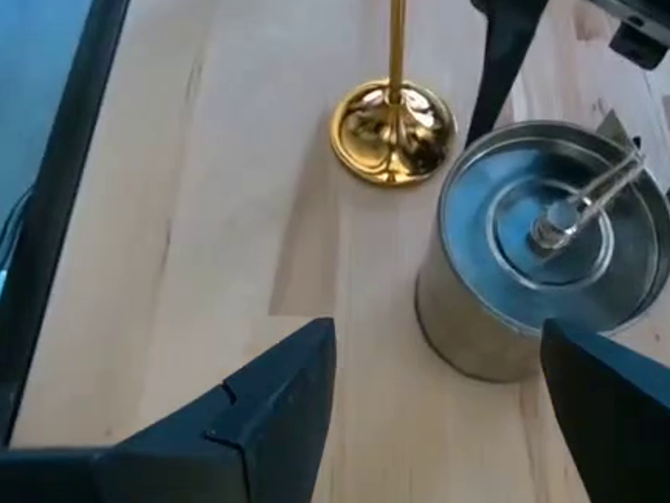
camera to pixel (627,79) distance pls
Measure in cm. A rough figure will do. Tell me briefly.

Measured from the camera, pixel (627,79) is 27 cm away.

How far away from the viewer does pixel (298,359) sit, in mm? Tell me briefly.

In camera coordinates, pixel (298,359) has a depth of 84 mm.

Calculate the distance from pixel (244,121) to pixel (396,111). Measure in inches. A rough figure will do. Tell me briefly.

The actual distance between pixel (244,121) and pixel (396,111) is close to 3 in.

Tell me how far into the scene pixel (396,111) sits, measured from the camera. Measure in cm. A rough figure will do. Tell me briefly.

The depth of pixel (396,111) is 25 cm.

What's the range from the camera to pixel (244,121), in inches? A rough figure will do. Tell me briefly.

The camera is separated from pixel (244,121) by 11 in.

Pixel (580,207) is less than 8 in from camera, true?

Yes.

